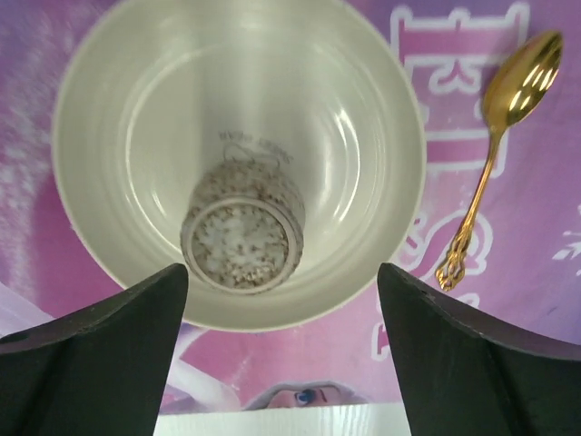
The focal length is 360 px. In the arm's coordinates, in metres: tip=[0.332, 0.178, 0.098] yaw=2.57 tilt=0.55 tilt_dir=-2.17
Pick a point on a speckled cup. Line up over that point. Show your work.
Speckled cup: at (241, 238)
Where the gripper would land: (281, 235)
Error right in the image ≈ -0.021 m
Error up in the image ≈ -0.002 m
Image right, in the arm's axes = (cos(yaw), sin(yaw)) = (cos(2.57), sin(2.57)) = (-0.841, 0.541)
Image up, in the arm's axes = (-sin(yaw), cos(yaw)) = (-0.541, -0.841)
Move = error right × image right + error up × image up = -0.021 × (-0.841, 0.541) + (-0.002) × (-0.541, -0.841) = (0.019, -0.010) m
Goal = tip + move = (0.332, 0.178) + (0.019, -0.010) = (0.351, 0.168) m
Length of the move = √(0.019² + (-0.010)²) = 0.021 m
Lined up before moving (within 0.02 m)? 0.021 ≥ 0.02, so no
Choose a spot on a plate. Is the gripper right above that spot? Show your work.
Plate: at (136, 110)
Where the gripper would land: (281, 235)
Error right in the image ≈ -0.080 m
Error up in the image ≈ 0.062 m
Image right, in the arm's axes = (cos(yaw), sin(yaw)) = (cos(2.57), sin(2.57)) = (-0.841, 0.541)
Image up, in the arm's axes = (-sin(yaw), cos(yaw)) = (-0.541, -0.841)
Move = error right × image right + error up × image up = -0.080 × (-0.841, 0.541) + 0.062 × (-0.541, -0.841) = (0.034, -0.095) m
Goal = tip + move = (0.332, 0.178) + (0.034, -0.095) = (0.366, 0.083) m
Length of the move = √(0.034² + (-0.095)²) = 0.101 m
Lined up (within 0.02 m)? 0.101 ≥ 0.02, so no
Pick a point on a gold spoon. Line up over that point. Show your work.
Gold spoon: at (495, 136)
Where the gripper would land: (281, 235)
Error right in the image ≈ 0.128 m
Error up in the image ≈ 0.049 m
Image right, in the arm's axes = (cos(yaw), sin(yaw)) = (cos(2.57), sin(2.57)) = (-0.841, 0.541)
Image up, in the arm's axes = (-sin(yaw), cos(yaw)) = (-0.541, -0.841)
Move = error right × image right + error up × image up = 0.128 × (-0.841, 0.541) + 0.049 × (-0.541, -0.841) = (-0.134, 0.028) m
Goal = tip + move = (0.332, 0.178) + (-0.134, 0.028) = (0.198, 0.206) m
Length of the move = √((-0.134)² + 0.028²) = 0.137 m
Lined up before moving (within 0.02 m)? 0.137 ≥ 0.02, so no
